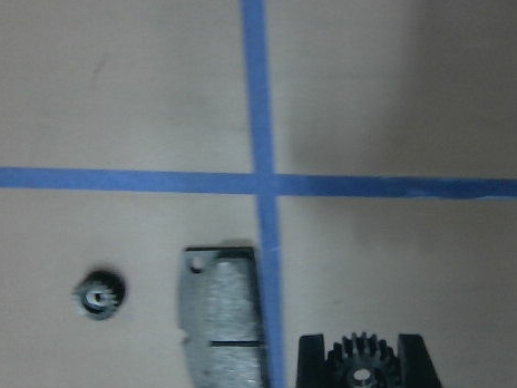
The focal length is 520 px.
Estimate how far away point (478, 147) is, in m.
0.228
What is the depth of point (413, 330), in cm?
25.1
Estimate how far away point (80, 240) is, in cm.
24.5
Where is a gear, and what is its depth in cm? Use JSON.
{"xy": [363, 364], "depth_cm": 14.1}
